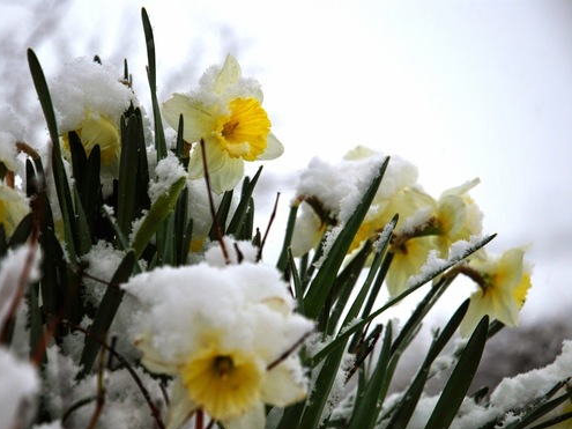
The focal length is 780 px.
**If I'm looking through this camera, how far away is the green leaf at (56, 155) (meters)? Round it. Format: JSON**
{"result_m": 0.49}

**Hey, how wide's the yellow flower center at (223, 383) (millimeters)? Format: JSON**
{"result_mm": 36}

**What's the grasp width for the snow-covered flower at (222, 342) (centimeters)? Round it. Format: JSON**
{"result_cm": 8}

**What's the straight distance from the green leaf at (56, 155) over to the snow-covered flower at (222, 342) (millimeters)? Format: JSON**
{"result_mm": 203}

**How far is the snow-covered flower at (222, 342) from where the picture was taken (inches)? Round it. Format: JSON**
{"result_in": 13}

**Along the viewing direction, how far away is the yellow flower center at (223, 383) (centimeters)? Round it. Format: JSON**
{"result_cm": 36}

